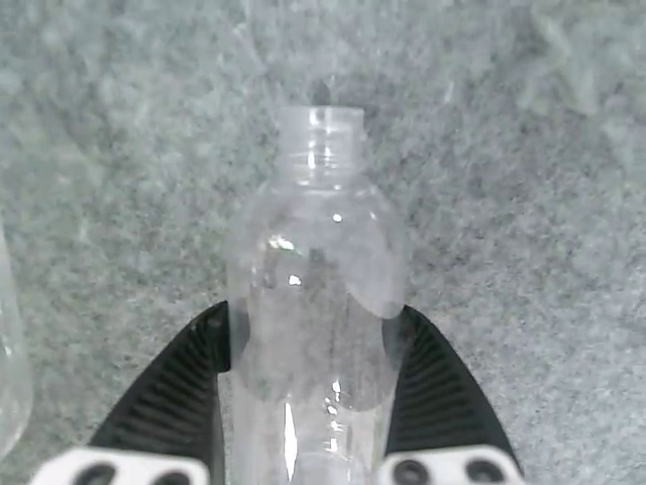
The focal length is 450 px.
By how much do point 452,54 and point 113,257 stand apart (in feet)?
0.319

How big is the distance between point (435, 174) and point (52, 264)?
3.94 inches

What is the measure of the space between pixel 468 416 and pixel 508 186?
6.0 centimetres

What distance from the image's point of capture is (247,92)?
0.106m

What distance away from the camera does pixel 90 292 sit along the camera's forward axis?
4.70 inches

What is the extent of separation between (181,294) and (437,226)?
7.1cm

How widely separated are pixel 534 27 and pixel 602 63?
20mm

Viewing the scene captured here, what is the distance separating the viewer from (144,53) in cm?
10.2

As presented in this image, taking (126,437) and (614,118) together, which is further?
(614,118)

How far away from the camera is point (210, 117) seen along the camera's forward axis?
10.7 cm

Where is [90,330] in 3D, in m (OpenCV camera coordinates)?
(-0.065, 0.024, 0.123)

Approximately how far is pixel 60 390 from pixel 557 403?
14.9 centimetres

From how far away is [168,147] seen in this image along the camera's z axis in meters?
0.109

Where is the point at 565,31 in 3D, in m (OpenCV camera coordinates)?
(0.055, -0.050, 0.108)

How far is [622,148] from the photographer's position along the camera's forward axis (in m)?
0.118

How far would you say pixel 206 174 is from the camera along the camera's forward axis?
112 millimetres

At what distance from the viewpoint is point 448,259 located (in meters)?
0.125

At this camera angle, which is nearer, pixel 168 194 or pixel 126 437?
pixel 126 437

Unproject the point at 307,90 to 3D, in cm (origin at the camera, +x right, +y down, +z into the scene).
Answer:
(-0.6, -3.6, 10.7)

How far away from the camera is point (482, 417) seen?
0.292ft

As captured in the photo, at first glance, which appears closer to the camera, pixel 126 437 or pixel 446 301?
pixel 126 437
